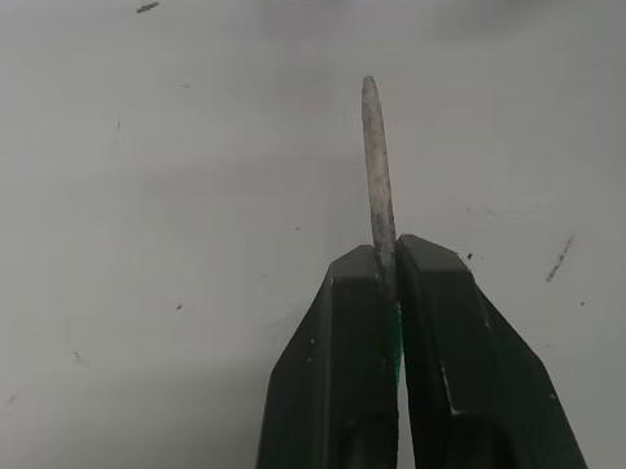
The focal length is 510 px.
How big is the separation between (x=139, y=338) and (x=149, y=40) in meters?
0.095

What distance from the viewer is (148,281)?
13.6 centimetres

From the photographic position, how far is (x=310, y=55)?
159 millimetres

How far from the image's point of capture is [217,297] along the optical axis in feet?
0.436

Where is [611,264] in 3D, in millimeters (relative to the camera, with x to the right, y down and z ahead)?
(78, 8, 130)

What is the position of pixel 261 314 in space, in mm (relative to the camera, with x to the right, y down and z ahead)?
(-13, 20, 131)

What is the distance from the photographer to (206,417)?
123mm

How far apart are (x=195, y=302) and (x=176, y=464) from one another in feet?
0.122

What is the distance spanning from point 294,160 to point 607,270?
0.089m

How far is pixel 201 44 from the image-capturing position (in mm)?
163

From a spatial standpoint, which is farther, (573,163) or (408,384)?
(573,163)

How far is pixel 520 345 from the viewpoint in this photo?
68 millimetres

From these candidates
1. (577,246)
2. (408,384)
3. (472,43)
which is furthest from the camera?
(472,43)

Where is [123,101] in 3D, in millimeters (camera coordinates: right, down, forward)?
(-57, -40, 157)

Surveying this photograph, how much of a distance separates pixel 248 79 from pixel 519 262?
9.5 cm

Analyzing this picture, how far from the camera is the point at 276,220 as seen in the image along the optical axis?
139mm

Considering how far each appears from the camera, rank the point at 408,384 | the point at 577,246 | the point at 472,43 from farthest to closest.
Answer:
the point at 472,43, the point at 577,246, the point at 408,384

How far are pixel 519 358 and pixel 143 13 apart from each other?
0.525 feet

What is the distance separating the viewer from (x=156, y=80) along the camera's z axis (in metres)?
0.159

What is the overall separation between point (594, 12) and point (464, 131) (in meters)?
0.067

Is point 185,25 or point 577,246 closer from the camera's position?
point 577,246

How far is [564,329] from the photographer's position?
0.125 metres

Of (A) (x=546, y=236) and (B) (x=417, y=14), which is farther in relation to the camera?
(B) (x=417, y=14)
